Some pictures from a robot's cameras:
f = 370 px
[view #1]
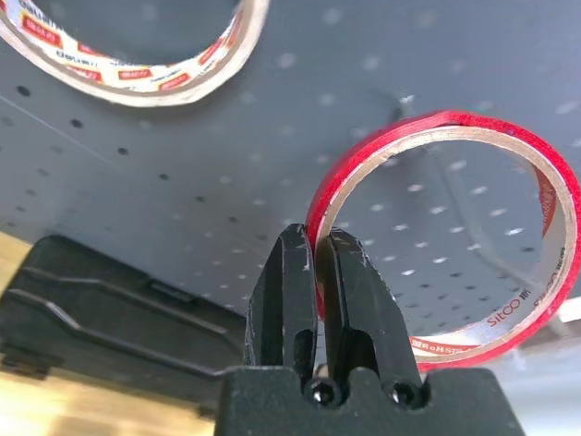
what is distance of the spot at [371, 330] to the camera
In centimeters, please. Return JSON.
{"answer_cm": 8.0}
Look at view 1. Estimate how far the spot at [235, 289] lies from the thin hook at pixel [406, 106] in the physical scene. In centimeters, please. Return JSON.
{"answer_cm": 19.3}
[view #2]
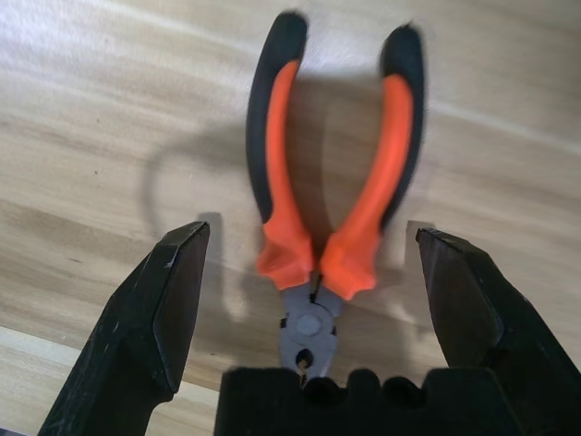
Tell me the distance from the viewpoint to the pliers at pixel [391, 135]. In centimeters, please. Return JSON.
{"answer_cm": 11.8}
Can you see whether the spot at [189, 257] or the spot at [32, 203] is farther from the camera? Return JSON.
{"answer": "spot at [32, 203]"}
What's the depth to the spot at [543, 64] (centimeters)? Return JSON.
{"answer_cm": 12.3}
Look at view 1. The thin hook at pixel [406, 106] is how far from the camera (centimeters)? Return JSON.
{"answer_cm": 16.7}
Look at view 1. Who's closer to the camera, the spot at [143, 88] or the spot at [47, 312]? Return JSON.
{"answer": "spot at [143, 88]"}
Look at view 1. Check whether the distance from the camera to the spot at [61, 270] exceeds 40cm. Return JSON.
{"answer": false}
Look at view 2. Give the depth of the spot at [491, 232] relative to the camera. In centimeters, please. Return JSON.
{"answer_cm": 13.5}
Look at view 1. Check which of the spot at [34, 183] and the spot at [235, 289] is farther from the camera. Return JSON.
{"answer": "spot at [235, 289]"}
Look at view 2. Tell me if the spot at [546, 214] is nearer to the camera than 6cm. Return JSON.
{"answer": false}
